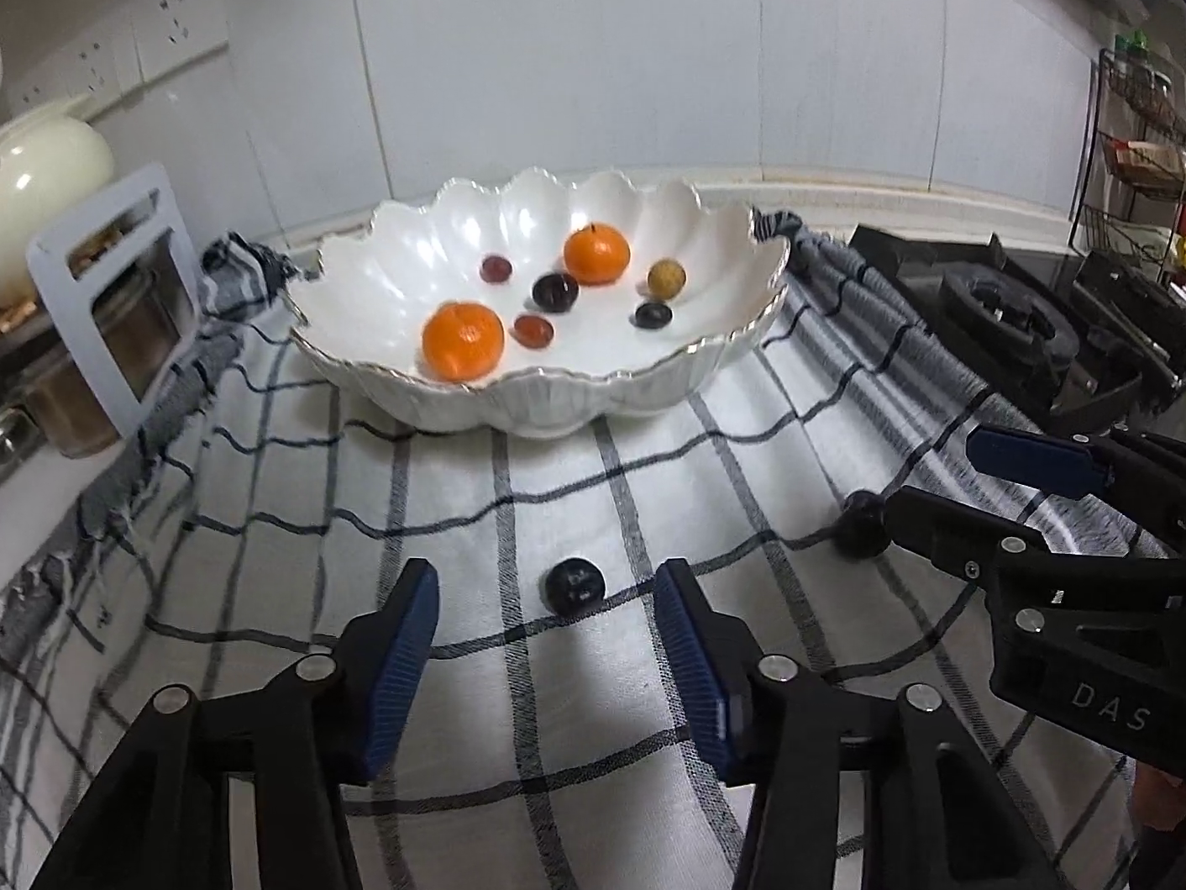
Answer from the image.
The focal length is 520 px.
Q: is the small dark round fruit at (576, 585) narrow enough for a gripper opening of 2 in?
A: Yes.
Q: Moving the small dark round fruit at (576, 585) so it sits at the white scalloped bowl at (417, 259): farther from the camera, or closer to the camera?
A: farther
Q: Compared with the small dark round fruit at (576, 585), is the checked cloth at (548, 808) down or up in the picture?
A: down
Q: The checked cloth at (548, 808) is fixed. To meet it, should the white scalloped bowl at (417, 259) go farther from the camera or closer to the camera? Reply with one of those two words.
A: closer
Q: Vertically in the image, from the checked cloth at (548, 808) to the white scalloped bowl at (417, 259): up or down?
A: up
